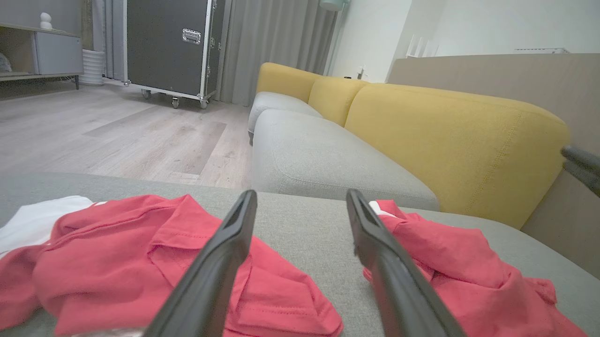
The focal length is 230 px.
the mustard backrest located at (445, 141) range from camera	0.79 m
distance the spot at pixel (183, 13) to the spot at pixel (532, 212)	2.66 m
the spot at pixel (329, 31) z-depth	3.17 m
